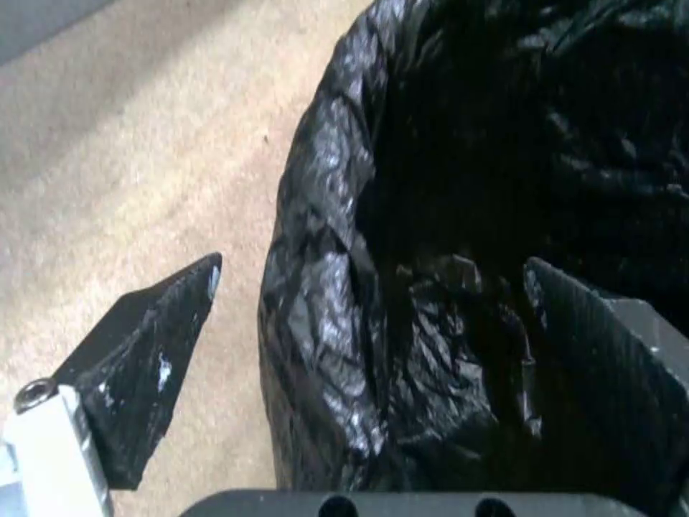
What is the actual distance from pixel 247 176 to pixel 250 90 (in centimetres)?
9.5

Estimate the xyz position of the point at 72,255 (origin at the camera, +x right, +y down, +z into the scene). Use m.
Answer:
(-0.257, -0.003, 0.323)

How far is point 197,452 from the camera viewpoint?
292mm

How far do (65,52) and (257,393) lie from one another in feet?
1.18

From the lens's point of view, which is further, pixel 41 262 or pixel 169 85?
pixel 169 85

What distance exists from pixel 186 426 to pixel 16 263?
192 mm

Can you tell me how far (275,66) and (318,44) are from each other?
0.225 ft

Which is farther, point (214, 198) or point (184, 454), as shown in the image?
point (214, 198)

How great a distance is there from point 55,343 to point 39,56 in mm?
249

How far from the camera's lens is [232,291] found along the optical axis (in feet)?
1.11

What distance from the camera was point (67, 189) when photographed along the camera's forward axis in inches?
13.44

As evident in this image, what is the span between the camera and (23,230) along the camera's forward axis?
0.32 metres

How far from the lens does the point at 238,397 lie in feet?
1.02

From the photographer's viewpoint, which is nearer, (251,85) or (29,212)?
(29,212)

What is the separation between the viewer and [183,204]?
360 mm

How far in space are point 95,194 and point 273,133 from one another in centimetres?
18.8

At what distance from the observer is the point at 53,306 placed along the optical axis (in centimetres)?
30.5

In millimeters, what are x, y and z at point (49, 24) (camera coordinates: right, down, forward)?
(-321, -191, 372)

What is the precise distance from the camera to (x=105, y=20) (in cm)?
40.5

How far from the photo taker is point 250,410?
31.0 centimetres

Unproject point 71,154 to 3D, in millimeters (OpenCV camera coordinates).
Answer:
(-282, -81, 353)
